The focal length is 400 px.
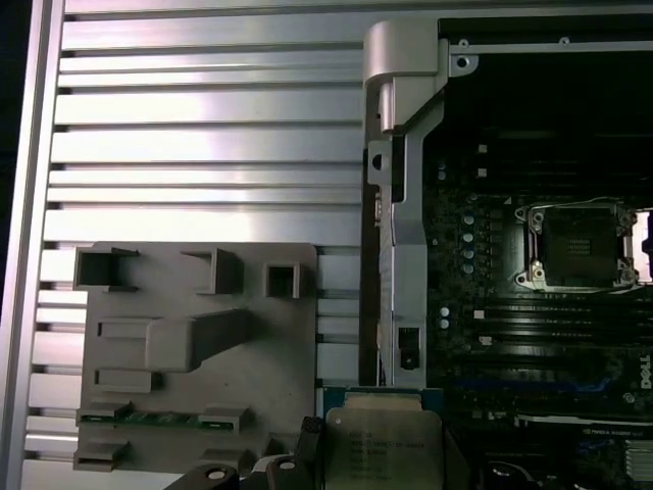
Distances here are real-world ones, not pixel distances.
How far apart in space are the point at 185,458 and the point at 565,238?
378mm

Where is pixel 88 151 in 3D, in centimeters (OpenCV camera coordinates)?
(-23.8, -9.8, 40.0)

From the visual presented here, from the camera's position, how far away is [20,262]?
1.294 ft

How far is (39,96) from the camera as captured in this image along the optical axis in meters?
0.410

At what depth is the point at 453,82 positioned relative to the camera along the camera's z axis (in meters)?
0.210

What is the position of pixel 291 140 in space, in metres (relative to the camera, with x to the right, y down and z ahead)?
(-0.033, -0.103, 0.380)

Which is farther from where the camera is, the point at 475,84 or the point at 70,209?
the point at 70,209

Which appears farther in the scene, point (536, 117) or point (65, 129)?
point (65, 129)

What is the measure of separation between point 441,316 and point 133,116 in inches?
13.73

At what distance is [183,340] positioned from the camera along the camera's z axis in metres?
0.225

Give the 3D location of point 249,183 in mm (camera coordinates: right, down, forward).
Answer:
(-73, -63, 381)

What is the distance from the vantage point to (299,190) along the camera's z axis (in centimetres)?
37.6

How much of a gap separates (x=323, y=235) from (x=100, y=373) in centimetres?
23.7

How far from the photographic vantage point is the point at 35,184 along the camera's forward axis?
403mm

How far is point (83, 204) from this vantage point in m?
0.397

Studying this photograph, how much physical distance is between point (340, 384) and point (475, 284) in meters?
0.145

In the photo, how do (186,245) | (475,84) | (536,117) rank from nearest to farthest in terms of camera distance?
(475,84) < (536,117) < (186,245)

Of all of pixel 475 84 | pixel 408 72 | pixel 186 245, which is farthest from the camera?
pixel 186 245

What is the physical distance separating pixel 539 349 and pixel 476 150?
170 millimetres

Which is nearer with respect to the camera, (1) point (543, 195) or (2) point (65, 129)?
(1) point (543, 195)

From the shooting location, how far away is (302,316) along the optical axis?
0.360 metres

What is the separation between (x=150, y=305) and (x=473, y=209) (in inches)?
11.85

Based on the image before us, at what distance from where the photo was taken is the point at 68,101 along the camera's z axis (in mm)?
407
